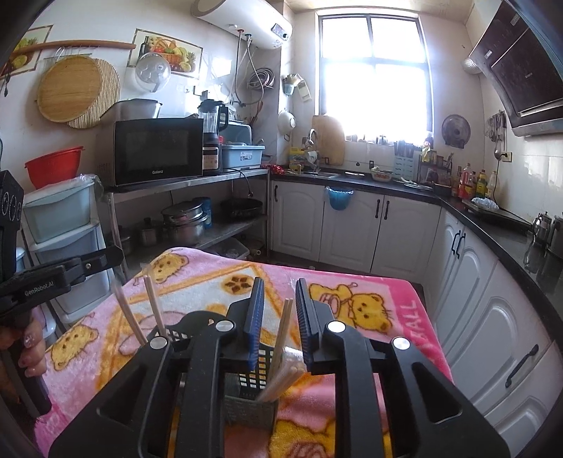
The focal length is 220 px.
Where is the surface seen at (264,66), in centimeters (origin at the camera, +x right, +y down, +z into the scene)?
(-13.2, -149.2, 153.3)

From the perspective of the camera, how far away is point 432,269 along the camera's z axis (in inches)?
43.35

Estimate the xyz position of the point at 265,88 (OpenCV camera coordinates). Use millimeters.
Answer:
(-118, -1250, 1586)

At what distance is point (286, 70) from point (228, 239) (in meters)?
1.63

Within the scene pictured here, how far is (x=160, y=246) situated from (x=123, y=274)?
0.34 m

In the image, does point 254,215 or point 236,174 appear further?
point 254,215

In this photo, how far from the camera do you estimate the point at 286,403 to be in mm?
245

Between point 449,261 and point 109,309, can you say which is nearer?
point 109,309

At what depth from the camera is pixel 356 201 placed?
136.4 cm

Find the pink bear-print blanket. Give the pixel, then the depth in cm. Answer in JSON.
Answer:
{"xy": [352, 303], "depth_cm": 47.8}

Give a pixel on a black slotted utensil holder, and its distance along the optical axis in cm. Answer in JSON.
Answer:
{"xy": [251, 384], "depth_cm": 25.7}

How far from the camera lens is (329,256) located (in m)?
1.59

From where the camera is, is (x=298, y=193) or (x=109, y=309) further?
(x=298, y=193)

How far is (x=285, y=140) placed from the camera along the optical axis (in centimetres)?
188.3

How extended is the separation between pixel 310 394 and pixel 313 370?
27.3 cm

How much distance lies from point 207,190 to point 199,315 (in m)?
1.46

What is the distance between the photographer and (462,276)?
65.9cm

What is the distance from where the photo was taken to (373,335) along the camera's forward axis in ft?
1.23

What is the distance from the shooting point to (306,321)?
8.1 cm

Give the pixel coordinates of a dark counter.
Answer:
(500, 229)

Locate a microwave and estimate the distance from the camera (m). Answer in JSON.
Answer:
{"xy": [151, 152], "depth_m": 0.697}
